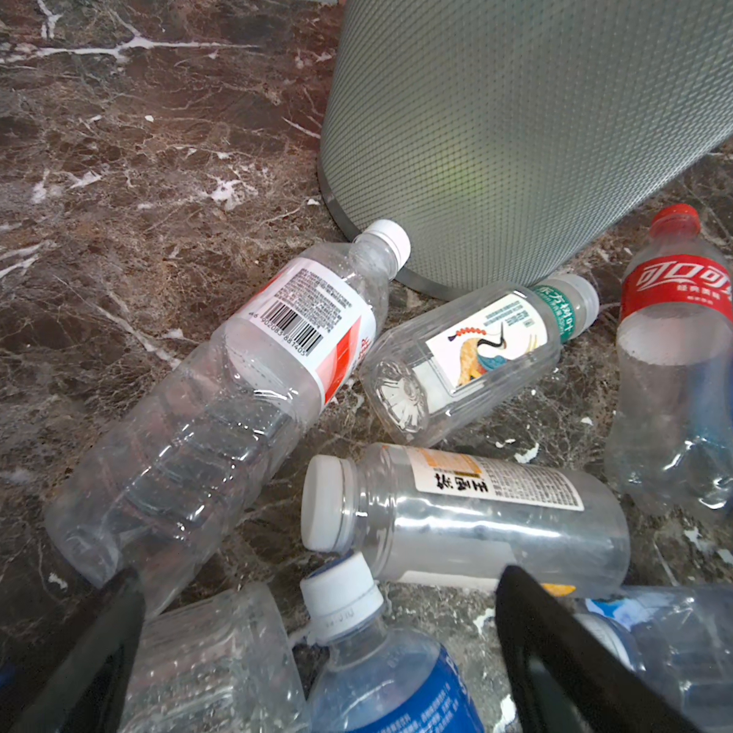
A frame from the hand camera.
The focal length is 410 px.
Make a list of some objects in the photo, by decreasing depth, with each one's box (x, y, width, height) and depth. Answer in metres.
1. clear plastic bottle: [359, 274, 240, 173]; 0.203 m
2. clear plastic bottle: [302, 444, 328, 153]; 0.176 m
3. clear plastic bottle: [45, 220, 364, 397]; 0.154 m
4. clear plastic bottle: [301, 554, 183, 179]; 0.150 m
5. clear plastic bottle: [119, 583, 188, 150]; 0.139 m

